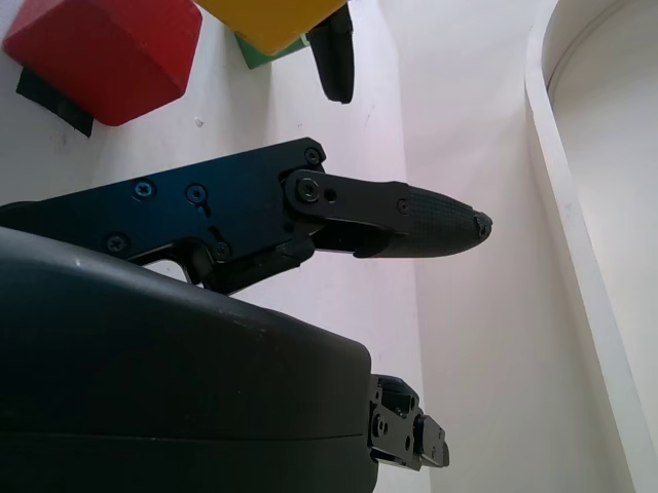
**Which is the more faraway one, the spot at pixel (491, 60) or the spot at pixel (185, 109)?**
The spot at pixel (491, 60), I'd say.

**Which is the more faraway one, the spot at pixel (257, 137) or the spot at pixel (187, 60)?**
The spot at pixel (257, 137), I'd say.

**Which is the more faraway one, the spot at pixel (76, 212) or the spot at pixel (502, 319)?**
The spot at pixel (502, 319), I'd say.

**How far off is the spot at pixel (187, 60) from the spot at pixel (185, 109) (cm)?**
roughly 6.7 centimetres

